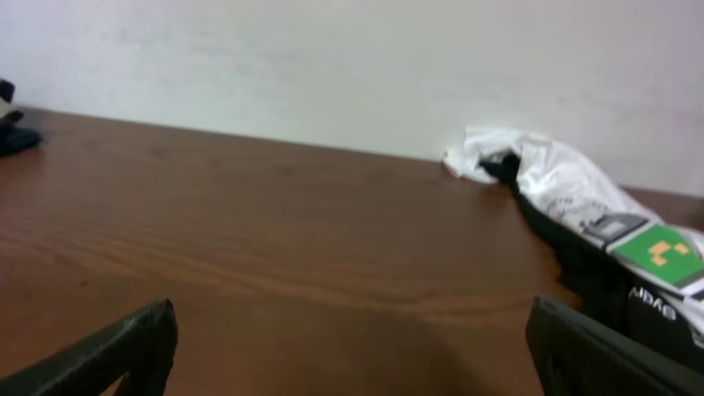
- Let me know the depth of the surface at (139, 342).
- It's 7.9cm away.
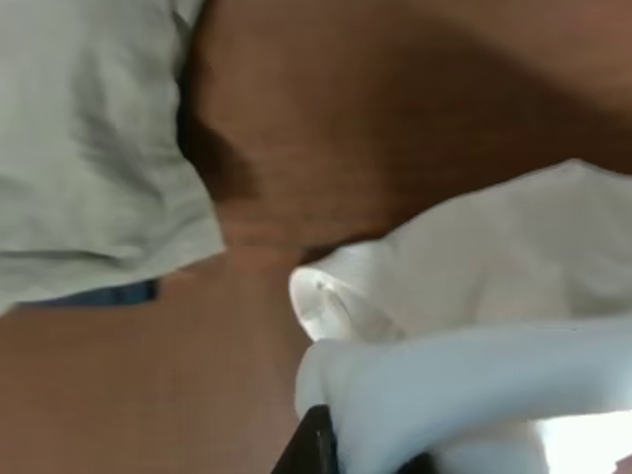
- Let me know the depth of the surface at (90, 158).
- It's 29.1cm away.
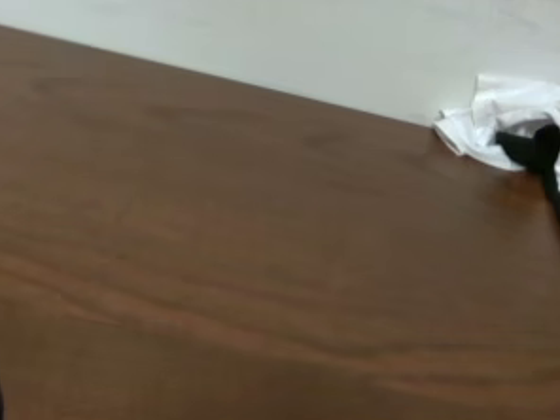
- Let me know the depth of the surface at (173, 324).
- It's 33.2cm away.
